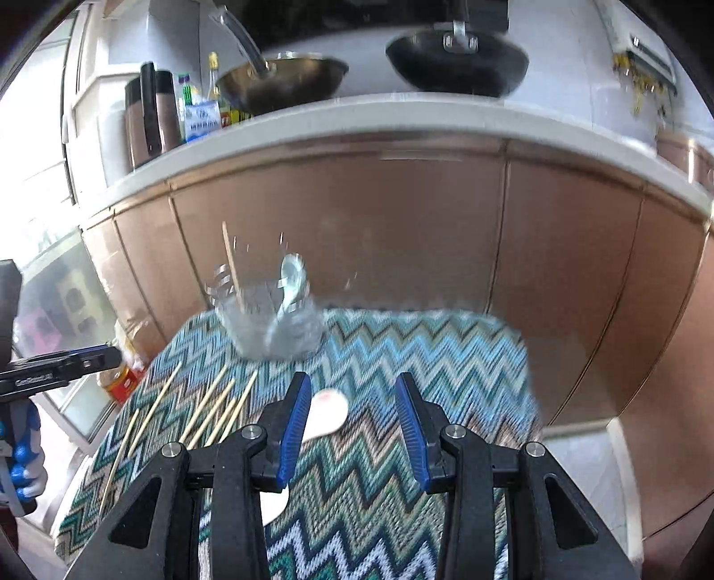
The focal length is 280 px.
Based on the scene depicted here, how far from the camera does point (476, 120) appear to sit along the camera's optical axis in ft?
0.836

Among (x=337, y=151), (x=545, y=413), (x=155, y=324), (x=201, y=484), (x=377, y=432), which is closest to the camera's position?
(x=201, y=484)

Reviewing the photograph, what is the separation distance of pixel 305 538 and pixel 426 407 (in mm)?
213

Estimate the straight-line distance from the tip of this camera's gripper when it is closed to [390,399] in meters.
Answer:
0.202

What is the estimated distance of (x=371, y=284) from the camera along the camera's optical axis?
1.452 ft

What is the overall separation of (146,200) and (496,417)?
0.705 m

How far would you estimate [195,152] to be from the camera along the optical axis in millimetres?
342

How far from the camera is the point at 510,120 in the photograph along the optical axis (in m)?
0.240

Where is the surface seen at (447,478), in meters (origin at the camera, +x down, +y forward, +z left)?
(0.046, 0.063, -0.026)

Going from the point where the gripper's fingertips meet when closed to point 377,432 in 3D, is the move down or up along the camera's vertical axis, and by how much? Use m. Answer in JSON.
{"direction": "down", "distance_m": 0.098}

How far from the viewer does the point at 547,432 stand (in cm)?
60.7

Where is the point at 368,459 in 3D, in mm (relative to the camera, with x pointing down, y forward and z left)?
(155, 256, -16)

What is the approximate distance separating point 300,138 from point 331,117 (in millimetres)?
53

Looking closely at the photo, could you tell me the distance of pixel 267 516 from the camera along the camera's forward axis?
0.665ft

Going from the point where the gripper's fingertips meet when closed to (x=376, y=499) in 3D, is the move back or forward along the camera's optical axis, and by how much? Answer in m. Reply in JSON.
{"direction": "forward", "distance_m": 0.089}

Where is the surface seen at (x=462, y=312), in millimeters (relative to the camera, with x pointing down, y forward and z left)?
(3, 423, -178)

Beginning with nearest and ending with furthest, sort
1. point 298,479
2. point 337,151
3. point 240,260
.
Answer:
point 298,479 < point 337,151 < point 240,260

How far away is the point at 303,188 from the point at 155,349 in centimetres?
75.6

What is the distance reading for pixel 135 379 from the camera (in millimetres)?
777

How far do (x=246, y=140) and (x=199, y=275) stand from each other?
0.300 m

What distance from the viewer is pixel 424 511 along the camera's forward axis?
20.0 centimetres

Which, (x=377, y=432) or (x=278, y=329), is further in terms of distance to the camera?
(x=278, y=329)

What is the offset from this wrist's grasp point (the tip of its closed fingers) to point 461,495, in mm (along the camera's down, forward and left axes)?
(9, -77, -25)

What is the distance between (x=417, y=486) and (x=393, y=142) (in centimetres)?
39.5

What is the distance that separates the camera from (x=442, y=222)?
35.6 centimetres

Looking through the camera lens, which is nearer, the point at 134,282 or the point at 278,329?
the point at 278,329

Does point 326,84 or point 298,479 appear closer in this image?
point 298,479
